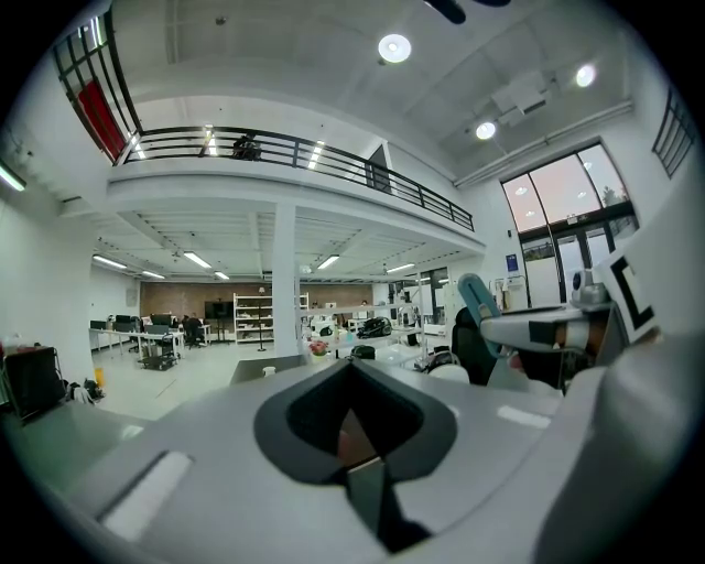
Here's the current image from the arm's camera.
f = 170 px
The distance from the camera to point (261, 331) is 5259 millimetres.
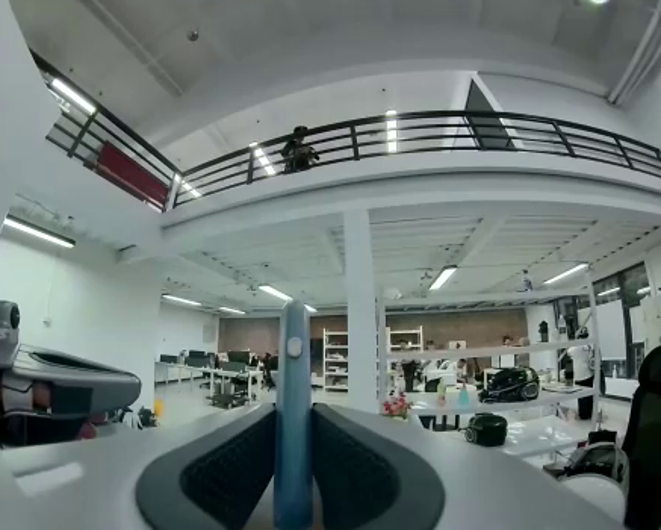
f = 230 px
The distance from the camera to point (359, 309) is 1649 millimetres.
